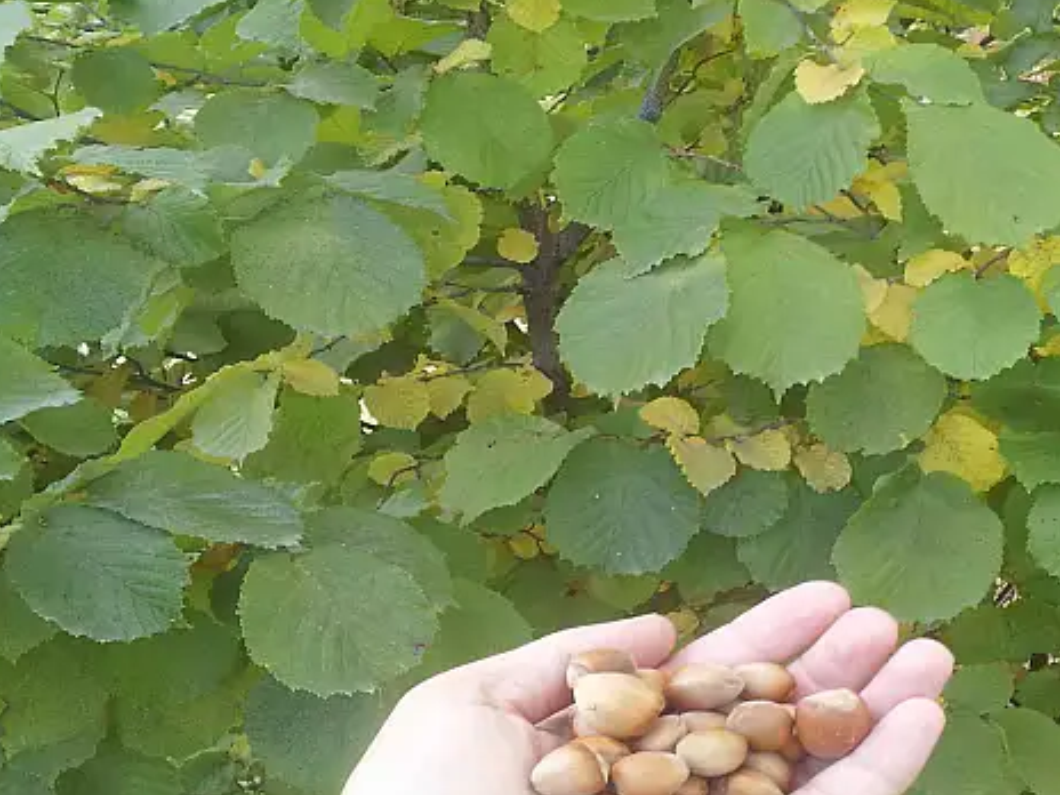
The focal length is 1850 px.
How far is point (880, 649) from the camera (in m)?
0.467
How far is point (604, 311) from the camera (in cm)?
42.8
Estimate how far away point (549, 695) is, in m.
0.468
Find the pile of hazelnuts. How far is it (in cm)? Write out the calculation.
Location: (681, 750)
Edge pixels: (531, 782), (869, 713)
Size in the image = sqrt((869 - 531)^2 + (782 - 713)^2) = 345 px
Actual size: about 8.6 cm
Distance from the camera = focal length * actual size / size in the image = 1850 * 8.6 / 345 = 46.1 cm
